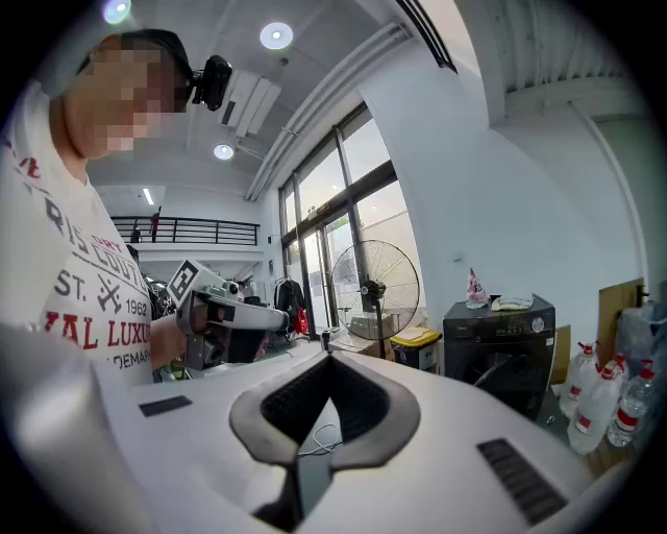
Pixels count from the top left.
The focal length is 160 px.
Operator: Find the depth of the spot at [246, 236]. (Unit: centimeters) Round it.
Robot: The camera sees the spot at [246, 236] at a depth of 468 cm.
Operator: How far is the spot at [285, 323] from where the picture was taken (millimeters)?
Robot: From the lens, the spot at [285, 323] is about 189 mm away.
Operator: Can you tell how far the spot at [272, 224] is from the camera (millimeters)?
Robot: From the viewpoint of this photo, the spot at [272, 224] is 4320 mm away.
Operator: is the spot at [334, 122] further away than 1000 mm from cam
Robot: Yes.
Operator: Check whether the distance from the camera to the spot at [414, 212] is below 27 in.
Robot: No.
